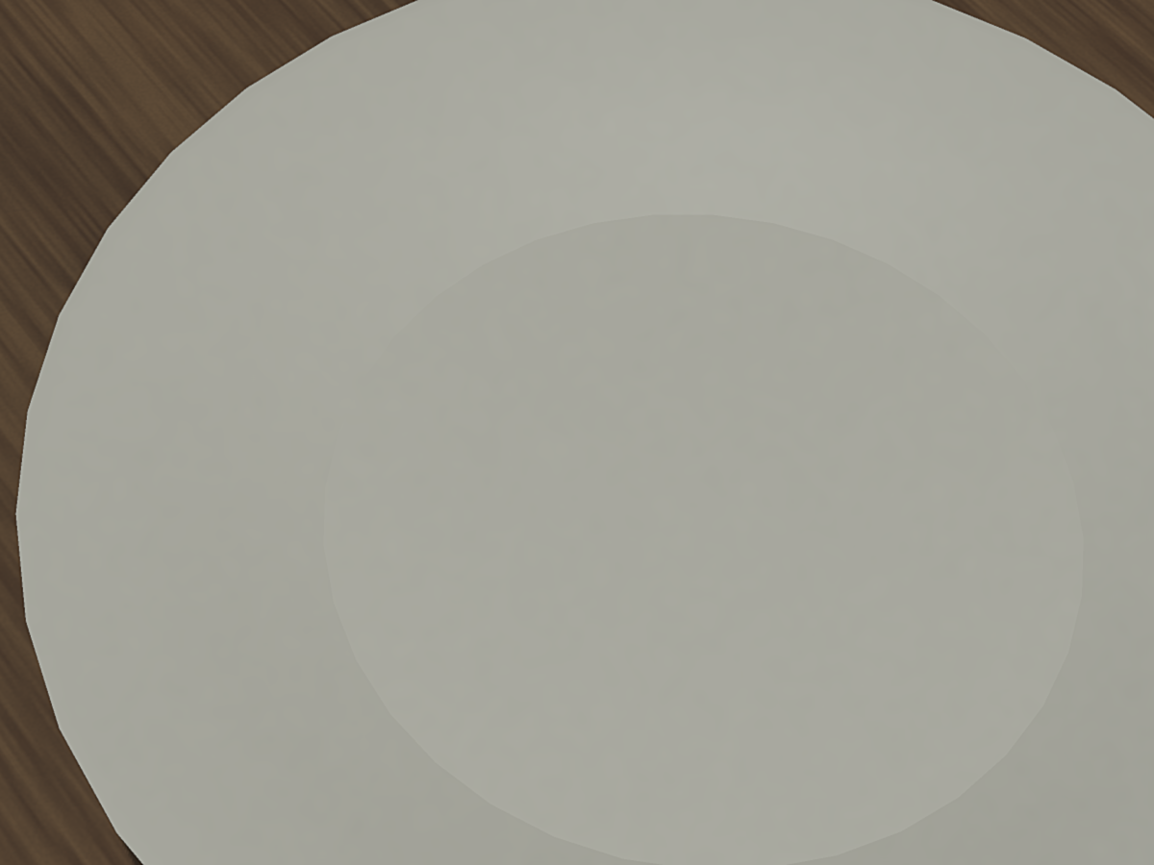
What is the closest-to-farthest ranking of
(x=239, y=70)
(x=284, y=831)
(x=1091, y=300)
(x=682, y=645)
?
(x=284, y=831)
(x=682, y=645)
(x=1091, y=300)
(x=239, y=70)

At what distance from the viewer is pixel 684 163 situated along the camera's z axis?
1.495 ft

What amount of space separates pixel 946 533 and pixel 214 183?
0.149 metres

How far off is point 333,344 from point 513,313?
35 mm

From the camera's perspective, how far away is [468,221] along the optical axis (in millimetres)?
446

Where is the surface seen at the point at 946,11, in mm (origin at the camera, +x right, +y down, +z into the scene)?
(73, -83, 460)

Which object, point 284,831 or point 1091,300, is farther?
point 1091,300

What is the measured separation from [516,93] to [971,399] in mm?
107

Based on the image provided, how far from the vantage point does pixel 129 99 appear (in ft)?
1.537

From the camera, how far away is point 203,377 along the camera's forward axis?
41.7 cm

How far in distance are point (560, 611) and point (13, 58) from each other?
0.170 m

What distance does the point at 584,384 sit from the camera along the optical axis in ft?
1.412

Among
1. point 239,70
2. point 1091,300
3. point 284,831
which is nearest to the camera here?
point 284,831

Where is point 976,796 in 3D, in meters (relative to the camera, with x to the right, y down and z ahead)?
(0.067, 0.061, 0.387)

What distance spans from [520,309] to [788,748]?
101mm

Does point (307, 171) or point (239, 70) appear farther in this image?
point (239, 70)

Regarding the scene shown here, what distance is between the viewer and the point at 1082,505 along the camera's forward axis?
16.54 inches

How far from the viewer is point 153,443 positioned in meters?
0.406

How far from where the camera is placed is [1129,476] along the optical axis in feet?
1.379

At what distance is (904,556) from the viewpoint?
1.355ft

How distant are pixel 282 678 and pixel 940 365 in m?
0.137

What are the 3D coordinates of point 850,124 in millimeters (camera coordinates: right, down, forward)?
(54, -61, 457)

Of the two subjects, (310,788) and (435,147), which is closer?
(310,788)
